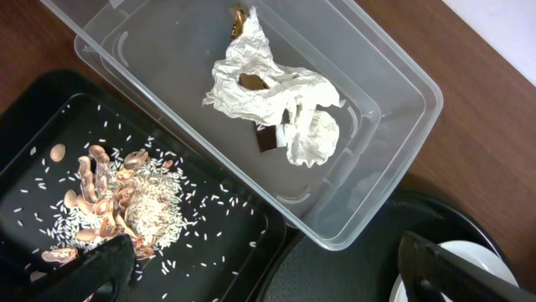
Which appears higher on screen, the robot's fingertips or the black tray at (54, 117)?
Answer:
The black tray at (54, 117)
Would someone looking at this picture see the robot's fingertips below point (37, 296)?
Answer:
No
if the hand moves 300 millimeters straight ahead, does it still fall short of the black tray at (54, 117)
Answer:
No
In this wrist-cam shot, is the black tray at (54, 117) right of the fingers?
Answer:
No
